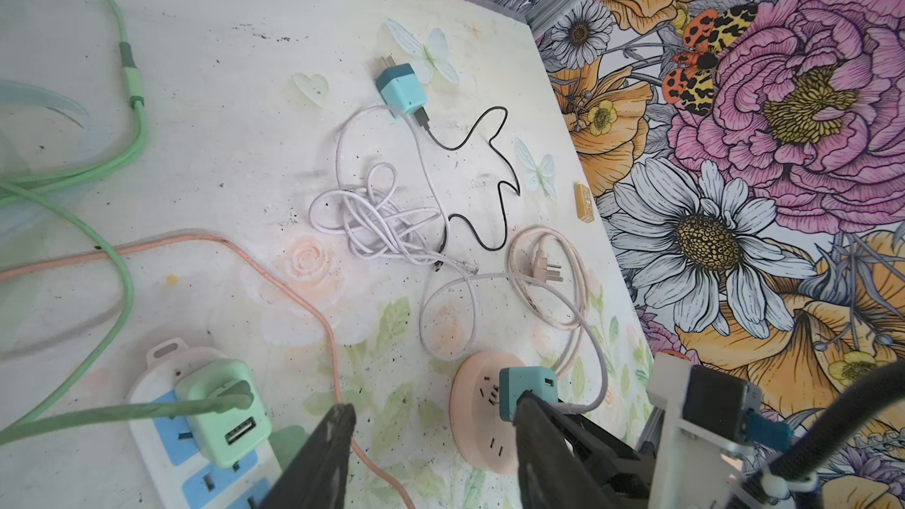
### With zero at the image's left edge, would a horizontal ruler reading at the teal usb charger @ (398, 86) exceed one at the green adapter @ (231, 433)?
yes

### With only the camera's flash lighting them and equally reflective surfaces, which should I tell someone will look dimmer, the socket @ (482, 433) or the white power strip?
the socket

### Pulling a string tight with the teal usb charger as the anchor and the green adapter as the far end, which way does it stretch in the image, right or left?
left

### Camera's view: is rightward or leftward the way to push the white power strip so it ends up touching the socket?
rightward

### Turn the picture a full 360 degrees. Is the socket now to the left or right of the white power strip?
right

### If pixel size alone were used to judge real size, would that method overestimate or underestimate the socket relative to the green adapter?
underestimate

